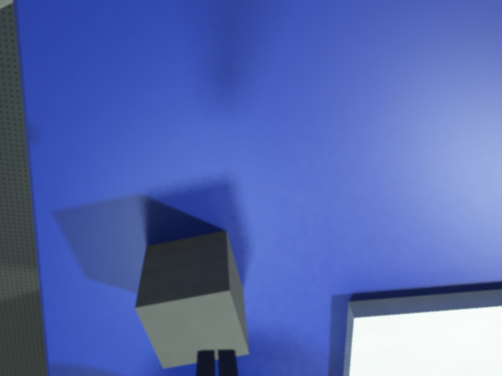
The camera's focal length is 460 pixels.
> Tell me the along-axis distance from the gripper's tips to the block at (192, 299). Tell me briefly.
Roughly 0.031 m ahead of the tips.
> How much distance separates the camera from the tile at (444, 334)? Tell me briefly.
Depth: 0.205 m.
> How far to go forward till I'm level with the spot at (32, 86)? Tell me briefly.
Around 0.061 m to go.
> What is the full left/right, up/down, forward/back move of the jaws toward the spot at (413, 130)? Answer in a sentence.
Travel 0.071 m to the right, 0.043 m up and 0.062 m forward.
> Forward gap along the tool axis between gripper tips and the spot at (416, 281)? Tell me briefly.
About 0.066 m.
